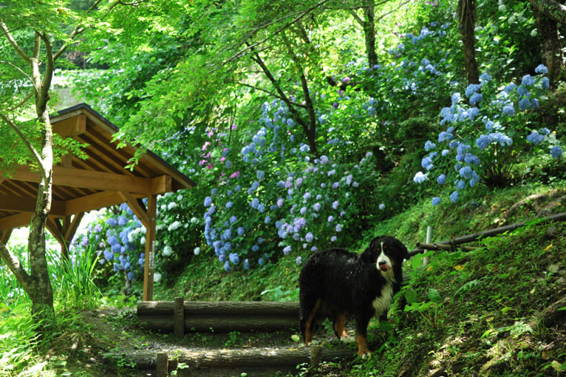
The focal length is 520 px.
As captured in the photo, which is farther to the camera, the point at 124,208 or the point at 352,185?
the point at 124,208

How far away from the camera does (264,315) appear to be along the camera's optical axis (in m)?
6.18

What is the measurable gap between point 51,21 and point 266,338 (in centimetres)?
397

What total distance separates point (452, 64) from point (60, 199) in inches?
324

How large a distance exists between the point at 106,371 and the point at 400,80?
726cm

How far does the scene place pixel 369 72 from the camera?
34.9ft

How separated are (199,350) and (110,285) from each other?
833 centimetres

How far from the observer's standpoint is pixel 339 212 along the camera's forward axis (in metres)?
8.94

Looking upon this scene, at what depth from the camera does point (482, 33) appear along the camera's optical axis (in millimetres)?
9305

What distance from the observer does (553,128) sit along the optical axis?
278 inches

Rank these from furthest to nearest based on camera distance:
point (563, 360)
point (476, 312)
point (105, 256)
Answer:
point (105, 256) > point (476, 312) > point (563, 360)

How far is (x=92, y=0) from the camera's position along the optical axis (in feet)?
52.0

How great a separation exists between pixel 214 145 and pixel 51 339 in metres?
6.58

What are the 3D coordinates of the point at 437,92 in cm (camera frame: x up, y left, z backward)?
(164, -264, -900)

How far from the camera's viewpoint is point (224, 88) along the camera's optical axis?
7.20 metres

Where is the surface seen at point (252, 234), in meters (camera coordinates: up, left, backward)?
(-0.92, 0.61, -10.47)

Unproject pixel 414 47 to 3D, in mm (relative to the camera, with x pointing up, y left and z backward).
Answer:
(2706, -2536, -10086)

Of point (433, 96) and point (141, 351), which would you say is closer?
point (141, 351)

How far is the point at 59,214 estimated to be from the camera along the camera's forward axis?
10.9m

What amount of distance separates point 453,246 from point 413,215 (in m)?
2.64

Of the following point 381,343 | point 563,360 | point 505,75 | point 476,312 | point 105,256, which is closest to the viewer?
point 563,360

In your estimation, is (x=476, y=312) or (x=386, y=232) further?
(x=386, y=232)

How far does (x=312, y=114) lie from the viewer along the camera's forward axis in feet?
33.7
